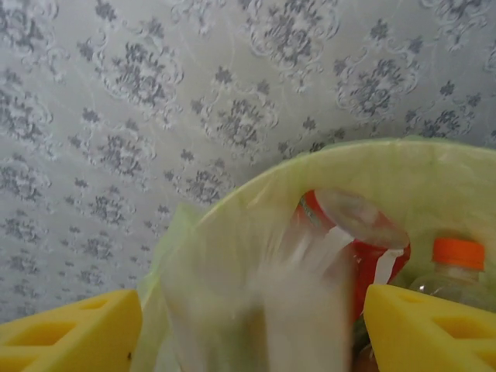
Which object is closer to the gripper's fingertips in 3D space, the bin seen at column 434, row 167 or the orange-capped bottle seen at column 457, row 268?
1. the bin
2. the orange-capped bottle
1. the bin
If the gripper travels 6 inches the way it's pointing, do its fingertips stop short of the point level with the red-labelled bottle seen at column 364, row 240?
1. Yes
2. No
2. No
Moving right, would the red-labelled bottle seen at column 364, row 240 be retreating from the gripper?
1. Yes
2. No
1. Yes
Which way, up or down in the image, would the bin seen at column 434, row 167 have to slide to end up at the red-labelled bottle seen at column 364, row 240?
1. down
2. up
1. down
